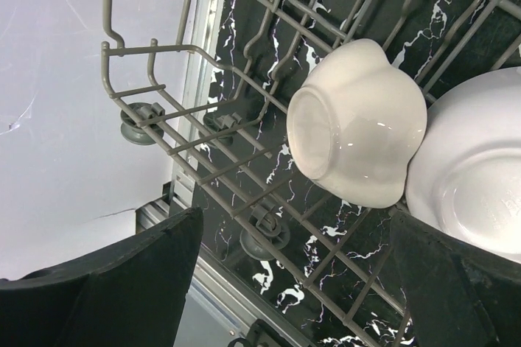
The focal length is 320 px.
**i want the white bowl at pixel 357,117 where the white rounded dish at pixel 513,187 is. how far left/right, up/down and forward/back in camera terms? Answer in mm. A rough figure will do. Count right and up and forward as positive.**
(61, -32, -18)

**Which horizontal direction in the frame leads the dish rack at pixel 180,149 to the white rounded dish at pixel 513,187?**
right

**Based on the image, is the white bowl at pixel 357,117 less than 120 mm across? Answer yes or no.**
Yes

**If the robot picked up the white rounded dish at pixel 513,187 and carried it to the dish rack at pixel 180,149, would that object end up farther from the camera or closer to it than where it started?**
farther

